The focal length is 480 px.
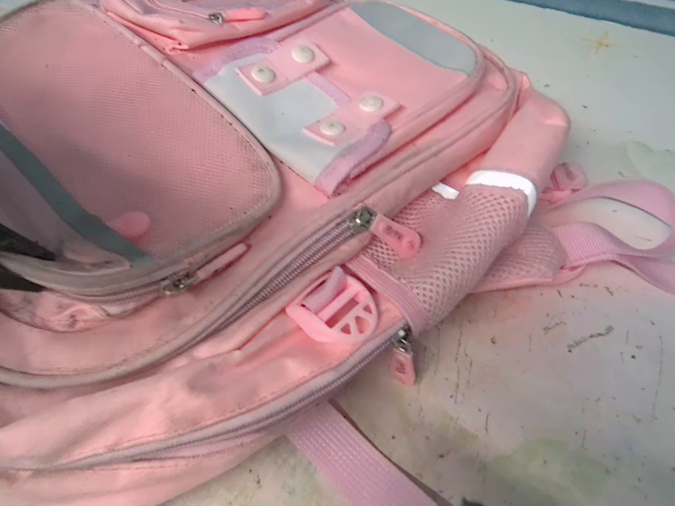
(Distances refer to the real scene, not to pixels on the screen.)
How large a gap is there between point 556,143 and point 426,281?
114 millimetres

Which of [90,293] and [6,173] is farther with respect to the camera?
[6,173]

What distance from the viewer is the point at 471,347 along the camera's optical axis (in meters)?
0.265

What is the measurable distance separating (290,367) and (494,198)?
0.130 m

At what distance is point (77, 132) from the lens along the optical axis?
0.798 feet

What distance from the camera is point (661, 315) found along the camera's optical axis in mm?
271

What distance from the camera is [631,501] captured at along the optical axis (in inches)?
8.58

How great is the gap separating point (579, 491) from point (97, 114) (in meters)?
0.292

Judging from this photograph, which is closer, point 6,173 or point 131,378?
point 131,378

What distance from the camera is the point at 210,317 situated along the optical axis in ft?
0.656

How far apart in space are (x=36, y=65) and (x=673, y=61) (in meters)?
0.465

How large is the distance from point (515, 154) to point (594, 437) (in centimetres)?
13.7

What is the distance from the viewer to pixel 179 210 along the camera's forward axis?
0.223m

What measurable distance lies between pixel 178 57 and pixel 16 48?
9.5cm

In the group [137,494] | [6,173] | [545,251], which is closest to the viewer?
[137,494]

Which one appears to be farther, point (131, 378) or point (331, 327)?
point (331, 327)

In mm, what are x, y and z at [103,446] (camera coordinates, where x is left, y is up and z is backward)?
(88, -68, -174)

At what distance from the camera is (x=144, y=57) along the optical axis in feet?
0.918

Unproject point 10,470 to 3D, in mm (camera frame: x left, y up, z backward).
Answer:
(122, -76, -171)

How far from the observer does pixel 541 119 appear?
284 mm

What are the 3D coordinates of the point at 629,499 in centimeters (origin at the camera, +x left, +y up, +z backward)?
(-12.7, -10.1, -21.9)

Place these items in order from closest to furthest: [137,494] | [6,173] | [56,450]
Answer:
1. [56,450]
2. [137,494]
3. [6,173]

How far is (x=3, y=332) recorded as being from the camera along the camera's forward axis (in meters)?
0.178
